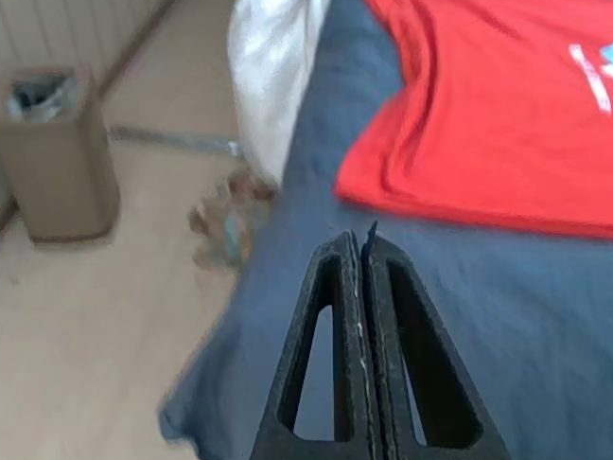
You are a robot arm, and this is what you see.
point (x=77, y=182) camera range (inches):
45.2
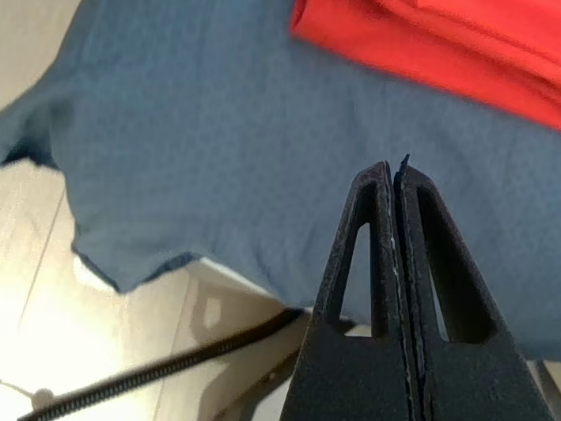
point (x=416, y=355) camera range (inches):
3.1
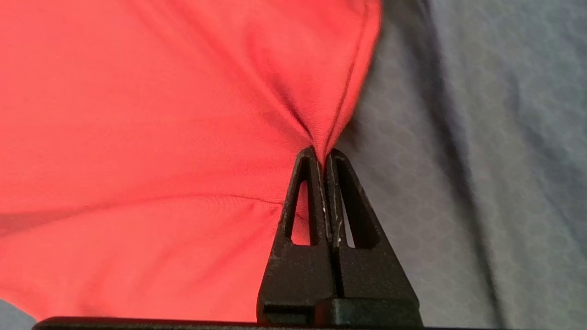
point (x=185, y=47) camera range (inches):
4.8
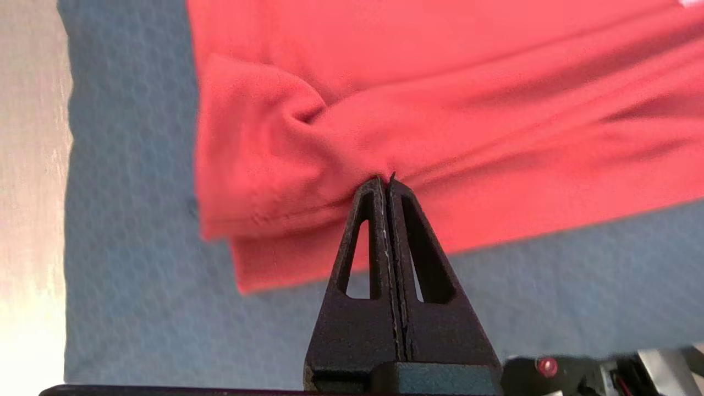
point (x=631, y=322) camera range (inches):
7.3
